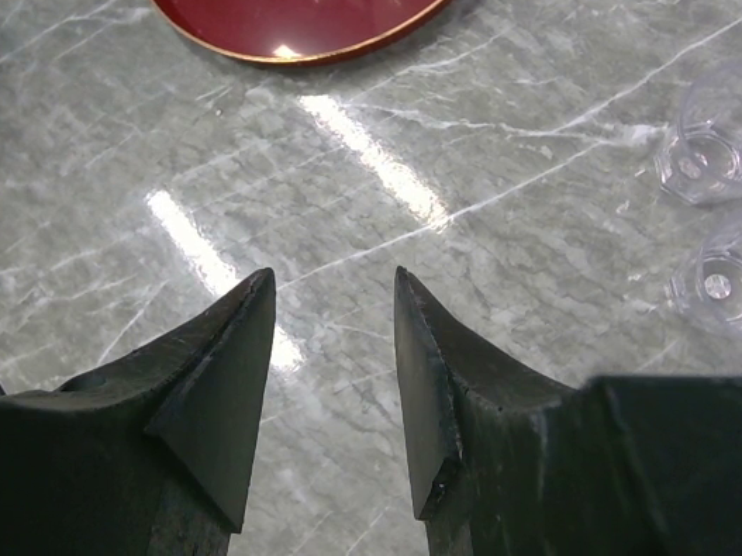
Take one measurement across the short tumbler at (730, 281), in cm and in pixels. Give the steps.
Physical size: about 6.7 cm
Endpoints: (730, 216), (730, 335)
Size in pixels = 335 - 216 = 119 px
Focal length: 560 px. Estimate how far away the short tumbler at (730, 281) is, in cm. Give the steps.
Depth = focal length * physical size / size in pixels = 560 * 6.7 / 119 = 31.5 cm
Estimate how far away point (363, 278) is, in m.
0.356
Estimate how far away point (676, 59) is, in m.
0.339
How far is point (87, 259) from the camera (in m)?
0.407
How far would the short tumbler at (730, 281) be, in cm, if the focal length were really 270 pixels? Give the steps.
Depth = focal length * physical size / size in pixels = 270 * 6.7 / 119 = 15.2 cm
